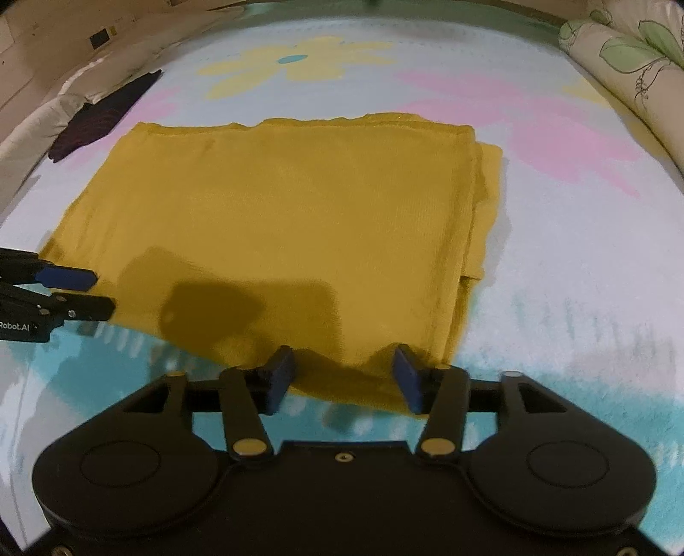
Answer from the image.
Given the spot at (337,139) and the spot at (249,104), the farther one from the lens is the spot at (249,104).
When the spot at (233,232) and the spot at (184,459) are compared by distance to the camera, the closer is the spot at (184,459).
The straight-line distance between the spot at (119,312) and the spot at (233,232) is 101mm.
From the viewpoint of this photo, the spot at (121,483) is 38mm away.
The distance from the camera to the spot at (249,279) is 184mm.
